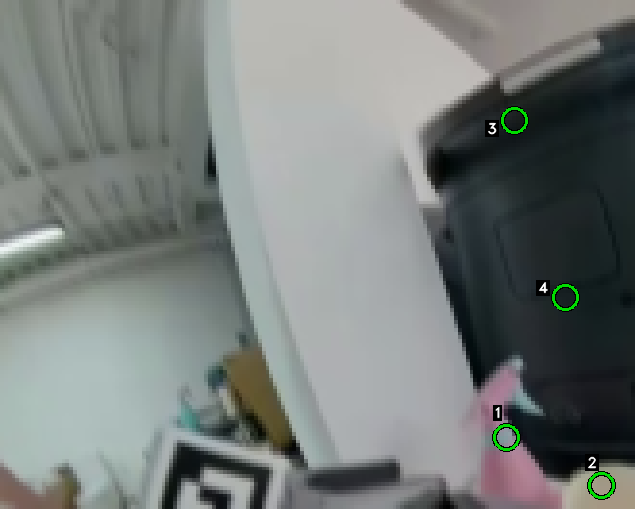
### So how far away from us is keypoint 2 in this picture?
~5.2 in

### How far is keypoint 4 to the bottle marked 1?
~8.7 in

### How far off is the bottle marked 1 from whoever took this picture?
~8.4 in

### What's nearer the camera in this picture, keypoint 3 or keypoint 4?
Keypoint 4

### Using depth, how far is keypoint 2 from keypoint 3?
~18.4 in

